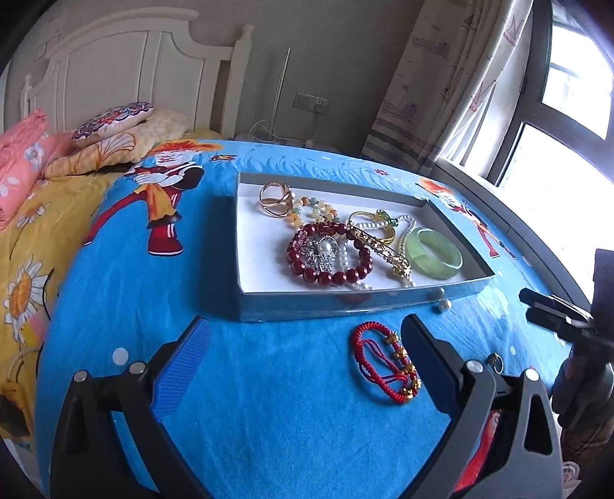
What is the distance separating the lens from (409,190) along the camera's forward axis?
0.451m

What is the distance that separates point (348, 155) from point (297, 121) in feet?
1.153

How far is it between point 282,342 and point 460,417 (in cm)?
11.9

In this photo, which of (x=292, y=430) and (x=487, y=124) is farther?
(x=487, y=124)

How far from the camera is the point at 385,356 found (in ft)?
0.495

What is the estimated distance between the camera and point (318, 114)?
104.1 centimetres

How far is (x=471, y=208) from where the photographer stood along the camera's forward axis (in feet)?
1.697

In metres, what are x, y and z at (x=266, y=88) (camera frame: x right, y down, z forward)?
(-0.183, -0.765, 0.902)

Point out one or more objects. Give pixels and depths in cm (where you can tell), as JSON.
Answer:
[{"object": "red cord bracelet", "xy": [377, 364]}, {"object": "tray", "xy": [246, 303], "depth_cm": 13.4}, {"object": "blue cartoon-print blanket", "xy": [268, 383], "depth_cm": 12.3}]

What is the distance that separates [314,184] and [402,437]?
10.70 inches

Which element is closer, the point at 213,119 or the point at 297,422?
the point at 297,422

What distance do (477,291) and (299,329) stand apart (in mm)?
230

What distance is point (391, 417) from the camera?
11.8 cm

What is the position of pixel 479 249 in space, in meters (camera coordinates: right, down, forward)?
(0.310, -0.006, 0.341)

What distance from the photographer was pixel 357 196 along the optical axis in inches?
12.07

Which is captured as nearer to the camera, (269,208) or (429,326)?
(429,326)

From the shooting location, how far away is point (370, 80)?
37.12 inches

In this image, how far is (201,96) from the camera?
32.76 inches
